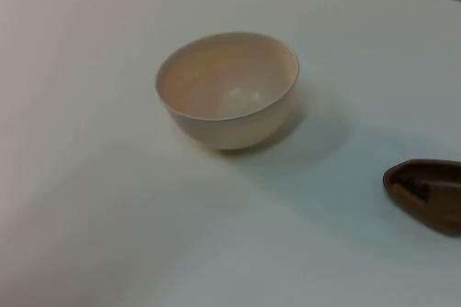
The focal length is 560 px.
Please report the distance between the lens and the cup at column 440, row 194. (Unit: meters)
0.509 meters
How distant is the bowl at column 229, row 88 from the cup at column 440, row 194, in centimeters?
26.7 centimeters
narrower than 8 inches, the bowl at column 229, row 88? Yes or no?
yes
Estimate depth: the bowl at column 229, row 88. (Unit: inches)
24.8 inches
